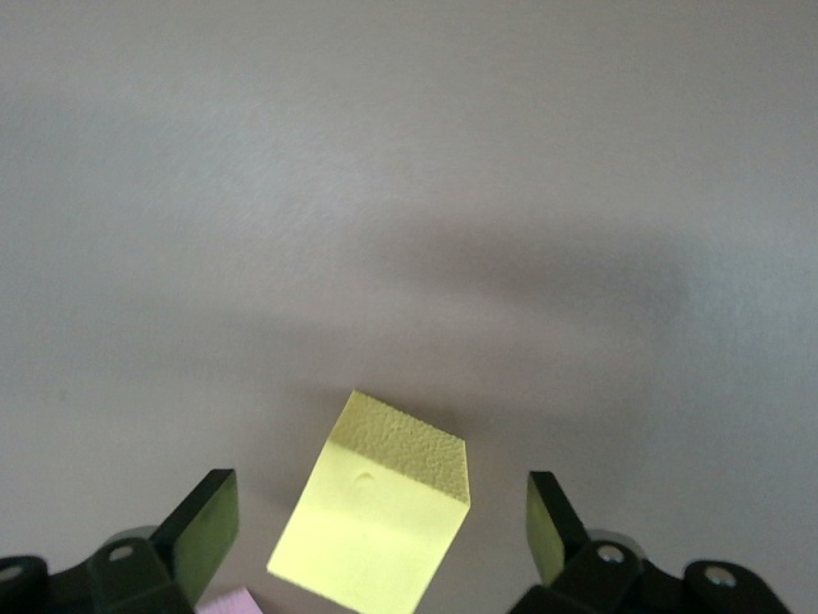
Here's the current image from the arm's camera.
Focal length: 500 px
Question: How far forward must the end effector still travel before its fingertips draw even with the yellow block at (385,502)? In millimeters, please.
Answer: 22

